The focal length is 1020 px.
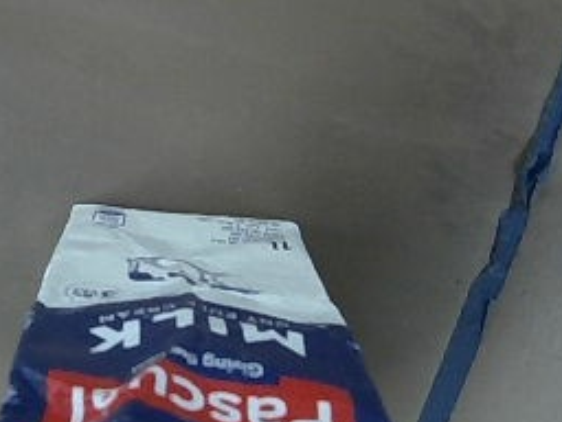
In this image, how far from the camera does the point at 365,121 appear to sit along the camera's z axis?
338 mm

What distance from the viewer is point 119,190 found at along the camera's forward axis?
332 mm

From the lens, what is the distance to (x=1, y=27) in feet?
1.042

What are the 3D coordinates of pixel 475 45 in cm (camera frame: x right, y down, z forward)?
(6.0, -5.2, 33.8)

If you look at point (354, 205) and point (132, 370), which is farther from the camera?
point (354, 205)

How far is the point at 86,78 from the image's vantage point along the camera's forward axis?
0.324 meters

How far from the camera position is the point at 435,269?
0.350 m

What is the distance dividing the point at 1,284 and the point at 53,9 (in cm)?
9.2

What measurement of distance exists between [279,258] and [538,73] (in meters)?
0.110

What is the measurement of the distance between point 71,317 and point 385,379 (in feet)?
0.540

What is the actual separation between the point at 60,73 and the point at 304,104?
0.259 feet

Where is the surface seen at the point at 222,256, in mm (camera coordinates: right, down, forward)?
(-17, 13, 292)

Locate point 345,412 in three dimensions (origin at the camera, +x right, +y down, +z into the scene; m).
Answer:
(0.011, 0.035, 0.183)

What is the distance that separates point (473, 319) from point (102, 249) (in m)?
0.139

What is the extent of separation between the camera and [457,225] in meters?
0.349

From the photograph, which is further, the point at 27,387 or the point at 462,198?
the point at 462,198

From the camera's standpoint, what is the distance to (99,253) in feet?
0.901

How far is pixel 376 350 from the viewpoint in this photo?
13.93 inches

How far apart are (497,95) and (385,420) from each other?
0.182 m

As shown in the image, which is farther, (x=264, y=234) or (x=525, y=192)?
(x=525, y=192)

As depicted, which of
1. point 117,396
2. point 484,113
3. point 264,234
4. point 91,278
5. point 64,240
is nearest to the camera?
point 117,396

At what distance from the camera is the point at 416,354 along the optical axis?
0.355m

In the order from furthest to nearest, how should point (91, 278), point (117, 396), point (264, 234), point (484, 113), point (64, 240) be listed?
1. point (484, 113)
2. point (264, 234)
3. point (64, 240)
4. point (91, 278)
5. point (117, 396)
